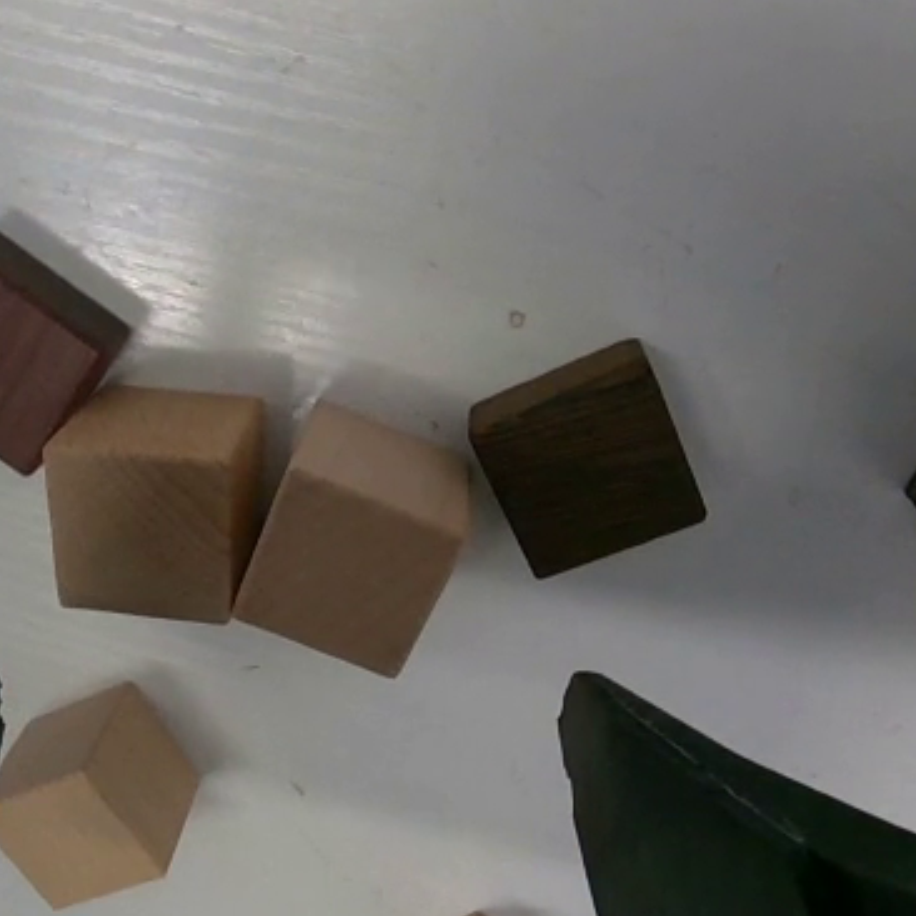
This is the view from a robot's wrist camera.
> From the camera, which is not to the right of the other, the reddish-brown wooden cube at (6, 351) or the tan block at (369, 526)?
The reddish-brown wooden cube.
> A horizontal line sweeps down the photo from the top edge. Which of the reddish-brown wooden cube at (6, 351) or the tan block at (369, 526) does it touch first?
The reddish-brown wooden cube.
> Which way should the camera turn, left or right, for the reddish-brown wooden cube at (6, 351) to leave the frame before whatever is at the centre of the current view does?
Right.
